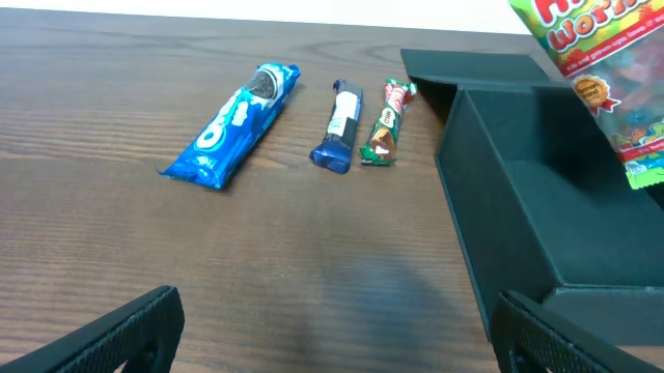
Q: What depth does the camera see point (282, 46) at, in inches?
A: 19.5 in.
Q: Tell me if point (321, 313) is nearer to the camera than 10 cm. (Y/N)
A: N.
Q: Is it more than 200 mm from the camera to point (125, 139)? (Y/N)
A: Y.
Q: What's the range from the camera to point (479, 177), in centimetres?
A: 24.2 cm.
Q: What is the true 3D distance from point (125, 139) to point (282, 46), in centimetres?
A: 26.2 cm.
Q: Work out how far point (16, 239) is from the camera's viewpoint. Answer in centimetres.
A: 25.2 cm.
